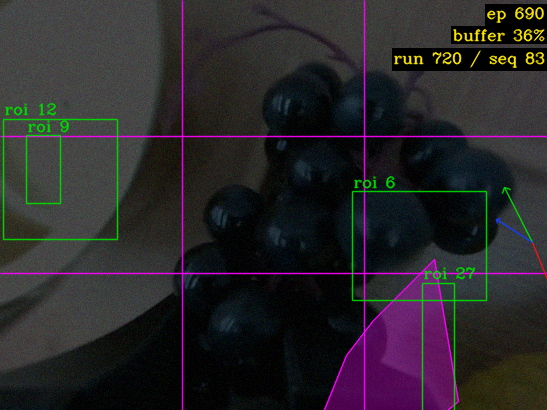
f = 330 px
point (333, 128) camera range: 0.101 m
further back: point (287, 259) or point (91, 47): point (91, 47)
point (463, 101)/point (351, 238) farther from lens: point (463, 101)
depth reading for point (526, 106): 0.134 m
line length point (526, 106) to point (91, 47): 0.200 m
